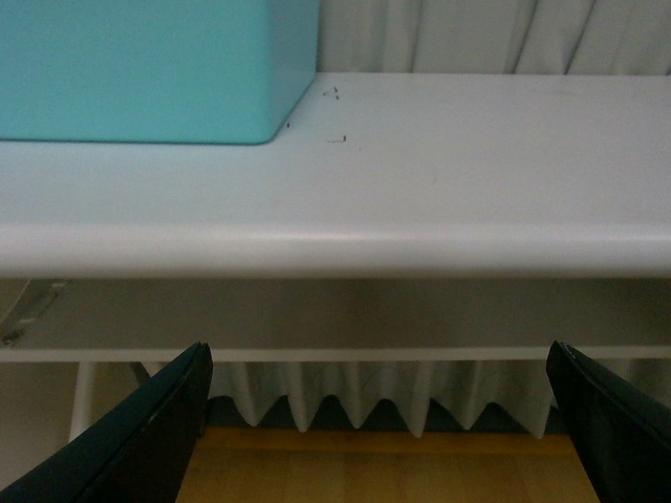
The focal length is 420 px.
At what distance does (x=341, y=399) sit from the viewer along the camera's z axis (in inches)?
34.65

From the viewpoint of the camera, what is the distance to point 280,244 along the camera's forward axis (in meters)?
0.213

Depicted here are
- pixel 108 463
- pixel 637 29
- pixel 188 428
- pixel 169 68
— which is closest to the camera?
pixel 108 463

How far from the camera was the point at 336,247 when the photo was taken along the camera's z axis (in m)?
0.213

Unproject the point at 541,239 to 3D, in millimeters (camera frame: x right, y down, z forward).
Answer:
(109, -10, 219)

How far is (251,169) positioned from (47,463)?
236 millimetres

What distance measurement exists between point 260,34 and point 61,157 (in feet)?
0.533

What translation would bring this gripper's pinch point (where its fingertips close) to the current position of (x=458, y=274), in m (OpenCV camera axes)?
(0.056, -0.013, 0.117)

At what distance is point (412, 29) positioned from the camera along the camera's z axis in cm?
52.4

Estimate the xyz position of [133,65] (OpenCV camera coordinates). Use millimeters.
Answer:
(-133, -127, 275)

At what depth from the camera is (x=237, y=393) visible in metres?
0.857

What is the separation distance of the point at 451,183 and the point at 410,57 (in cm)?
34.5

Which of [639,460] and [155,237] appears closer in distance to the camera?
[639,460]

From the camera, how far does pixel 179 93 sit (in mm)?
285

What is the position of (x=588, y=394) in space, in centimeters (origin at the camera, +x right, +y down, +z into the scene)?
(5.2, 2.8, 8.4)

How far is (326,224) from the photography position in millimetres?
226

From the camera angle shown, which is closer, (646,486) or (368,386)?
(646,486)

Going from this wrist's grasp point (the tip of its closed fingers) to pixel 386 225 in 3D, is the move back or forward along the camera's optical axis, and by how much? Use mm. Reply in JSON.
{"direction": "forward", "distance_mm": 125}

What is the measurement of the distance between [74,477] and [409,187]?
23.8cm

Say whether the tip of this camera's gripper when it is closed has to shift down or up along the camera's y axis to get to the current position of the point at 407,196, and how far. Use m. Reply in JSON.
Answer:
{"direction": "up", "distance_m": 0.059}

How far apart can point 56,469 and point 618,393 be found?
97mm

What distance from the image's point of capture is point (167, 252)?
0.208m

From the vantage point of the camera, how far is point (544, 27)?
0.512 m

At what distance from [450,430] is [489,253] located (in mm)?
787

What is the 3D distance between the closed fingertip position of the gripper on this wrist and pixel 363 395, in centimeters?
82.1

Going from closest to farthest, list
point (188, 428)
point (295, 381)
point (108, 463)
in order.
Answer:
1. point (108, 463)
2. point (188, 428)
3. point (295, 381)

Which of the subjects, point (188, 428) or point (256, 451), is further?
point (256, 451)
